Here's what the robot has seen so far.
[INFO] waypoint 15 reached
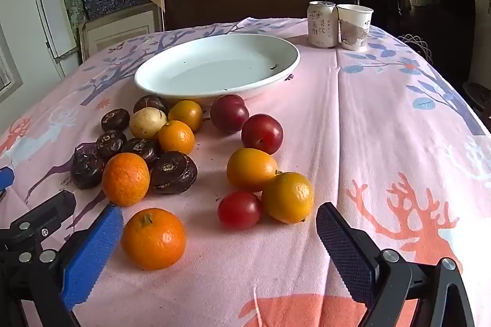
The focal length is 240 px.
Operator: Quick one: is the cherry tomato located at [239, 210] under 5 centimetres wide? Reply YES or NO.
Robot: YES.
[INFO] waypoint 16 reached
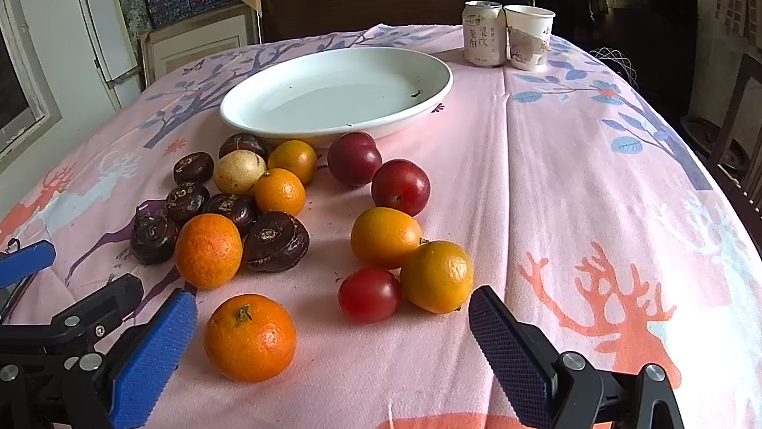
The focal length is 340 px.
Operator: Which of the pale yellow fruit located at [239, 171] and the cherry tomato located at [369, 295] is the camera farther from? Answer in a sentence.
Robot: It would be the pale yellow fruit.
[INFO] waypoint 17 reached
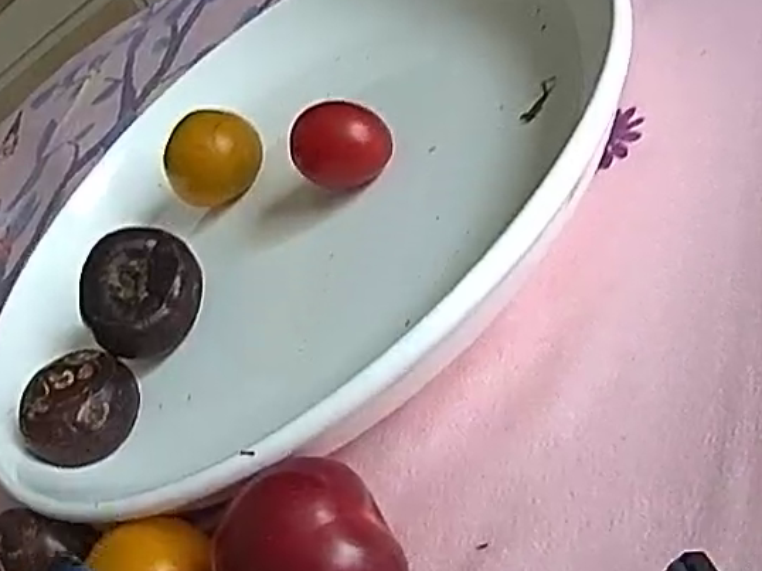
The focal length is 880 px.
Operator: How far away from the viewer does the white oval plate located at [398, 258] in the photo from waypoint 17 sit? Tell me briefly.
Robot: Somewhere near 24.5 centimetres.
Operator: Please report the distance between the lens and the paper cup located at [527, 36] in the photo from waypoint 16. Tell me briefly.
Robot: 35.3 centimetres.
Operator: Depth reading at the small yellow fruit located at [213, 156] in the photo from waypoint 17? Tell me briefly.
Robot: Close to 30.9 centimetres.
